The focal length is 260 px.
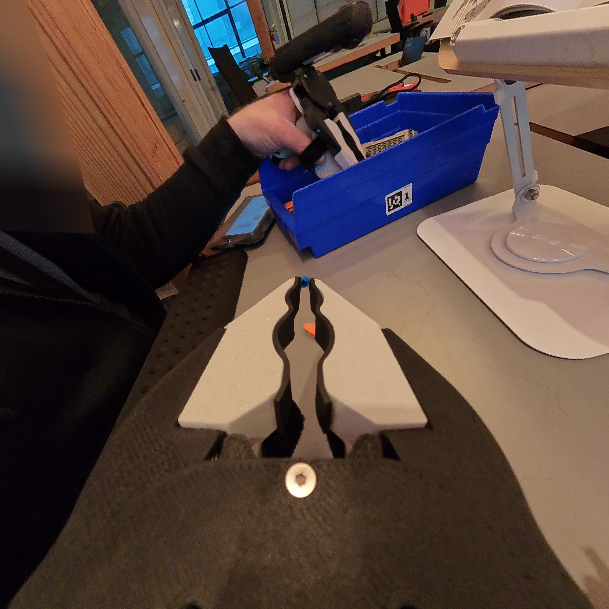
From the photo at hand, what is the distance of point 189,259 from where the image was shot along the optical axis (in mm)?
422

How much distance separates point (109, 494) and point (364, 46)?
207.1cm

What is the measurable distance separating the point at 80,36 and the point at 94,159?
0.197 meters

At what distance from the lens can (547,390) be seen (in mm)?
178

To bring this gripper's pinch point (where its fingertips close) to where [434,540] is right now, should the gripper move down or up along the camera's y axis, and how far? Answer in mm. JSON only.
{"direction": "down", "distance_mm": 54}

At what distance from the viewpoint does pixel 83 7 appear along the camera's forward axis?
476 millimetres

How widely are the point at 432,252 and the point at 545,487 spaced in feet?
0.761

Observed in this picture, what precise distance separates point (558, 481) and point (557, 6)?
0.887ft

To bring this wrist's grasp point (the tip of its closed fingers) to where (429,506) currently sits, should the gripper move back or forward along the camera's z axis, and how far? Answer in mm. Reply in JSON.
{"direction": "back", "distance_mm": 106}

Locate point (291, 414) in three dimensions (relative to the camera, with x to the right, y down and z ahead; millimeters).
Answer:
(-11, 95, 221)

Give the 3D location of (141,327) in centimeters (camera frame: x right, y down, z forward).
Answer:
(-20.2, 2.9, 31.8)

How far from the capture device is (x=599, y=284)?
21.4 cm

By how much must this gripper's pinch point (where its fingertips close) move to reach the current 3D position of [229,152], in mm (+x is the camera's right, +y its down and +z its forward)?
(-104, -195, 201)

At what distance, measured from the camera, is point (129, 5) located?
2.935m

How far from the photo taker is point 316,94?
31.6cm

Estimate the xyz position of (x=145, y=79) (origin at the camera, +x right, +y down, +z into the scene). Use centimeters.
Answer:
(-222.7, -314.7, 357.8)

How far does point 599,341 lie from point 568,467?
9.8 cm

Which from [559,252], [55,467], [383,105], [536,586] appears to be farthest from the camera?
[383,105]

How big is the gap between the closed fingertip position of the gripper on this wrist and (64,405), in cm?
24.0

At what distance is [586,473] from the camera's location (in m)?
0.146

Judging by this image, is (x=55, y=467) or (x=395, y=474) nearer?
(x=395, y=474)

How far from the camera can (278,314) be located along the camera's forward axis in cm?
10.2

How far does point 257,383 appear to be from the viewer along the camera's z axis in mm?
74

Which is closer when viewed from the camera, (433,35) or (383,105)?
(433,35)

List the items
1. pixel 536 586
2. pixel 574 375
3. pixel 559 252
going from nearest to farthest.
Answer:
pixel 536 586 < pixel 574 375 < pixel 559 252

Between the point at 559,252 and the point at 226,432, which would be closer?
the point at 226,432

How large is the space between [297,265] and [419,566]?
34.4 cm
